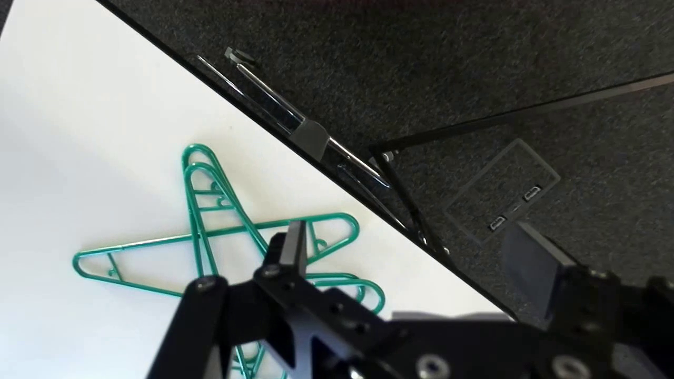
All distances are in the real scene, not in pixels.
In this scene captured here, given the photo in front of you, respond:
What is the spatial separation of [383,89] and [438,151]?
0.902 feet

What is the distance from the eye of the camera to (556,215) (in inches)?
48.52

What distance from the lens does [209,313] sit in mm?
95

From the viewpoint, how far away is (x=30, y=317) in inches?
22.32

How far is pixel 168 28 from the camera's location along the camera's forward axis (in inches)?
44.04

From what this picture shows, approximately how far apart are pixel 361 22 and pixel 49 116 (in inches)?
33.94

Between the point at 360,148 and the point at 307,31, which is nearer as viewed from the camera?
the point at 307,31

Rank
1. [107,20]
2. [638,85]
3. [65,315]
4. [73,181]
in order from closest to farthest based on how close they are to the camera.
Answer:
[107,20] < [73,181] < [65,315] < [638,85]

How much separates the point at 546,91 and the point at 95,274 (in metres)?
1.23

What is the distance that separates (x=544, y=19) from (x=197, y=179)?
3.542ft

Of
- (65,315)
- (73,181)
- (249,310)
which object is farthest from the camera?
(65,315)

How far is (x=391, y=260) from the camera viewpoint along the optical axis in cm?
48.4

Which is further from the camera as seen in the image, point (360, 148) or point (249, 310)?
point (360, 148)

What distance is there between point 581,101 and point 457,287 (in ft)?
2.64

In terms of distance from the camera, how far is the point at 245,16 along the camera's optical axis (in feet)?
3.57

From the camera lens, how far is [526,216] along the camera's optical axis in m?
1.24

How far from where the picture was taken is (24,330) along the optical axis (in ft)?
1.90

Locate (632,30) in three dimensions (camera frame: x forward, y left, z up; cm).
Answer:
(102.9, -85.6, 45.1)

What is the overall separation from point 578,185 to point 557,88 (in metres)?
0.34

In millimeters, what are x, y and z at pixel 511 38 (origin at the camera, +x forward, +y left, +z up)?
(1056, -525, 442)

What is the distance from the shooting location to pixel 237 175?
17.99 inches

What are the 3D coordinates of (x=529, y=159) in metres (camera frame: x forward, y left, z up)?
(1.175, -0.646, 0.095)

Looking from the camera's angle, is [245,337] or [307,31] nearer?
[245,337]
